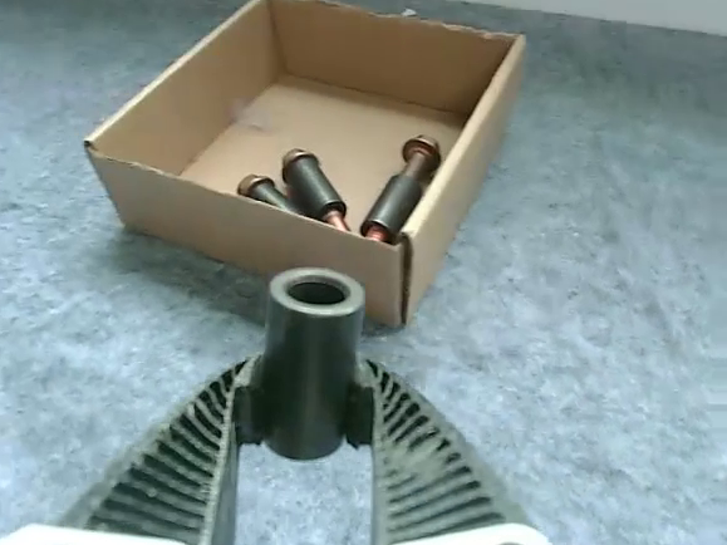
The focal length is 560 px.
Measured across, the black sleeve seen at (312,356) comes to 1.8 cm.
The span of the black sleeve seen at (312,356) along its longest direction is 3.7 cm.
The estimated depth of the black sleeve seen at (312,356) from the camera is 10.0 cm.
